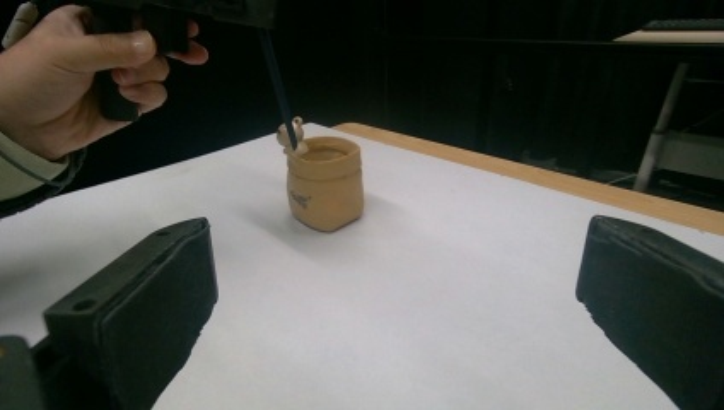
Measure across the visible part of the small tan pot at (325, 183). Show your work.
True span ≈ 7.4 cm
Opposite edges: (287, 183), (360, 177)
Span in pixels = √((360 − 287)² + (183 − 177)²) = 73 px
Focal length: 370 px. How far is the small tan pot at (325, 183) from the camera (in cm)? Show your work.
Depth = focal length × true span / span in pixels = 370 × 7.4 / 73 = 37.5 cm
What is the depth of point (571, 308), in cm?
27.0
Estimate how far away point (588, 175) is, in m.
1.939
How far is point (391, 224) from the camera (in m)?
0.385
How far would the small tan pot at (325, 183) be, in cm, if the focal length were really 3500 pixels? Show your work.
Depth = focal length × true span / span in pixels = 3500 × 7.4 / 73 = 354.8 cm
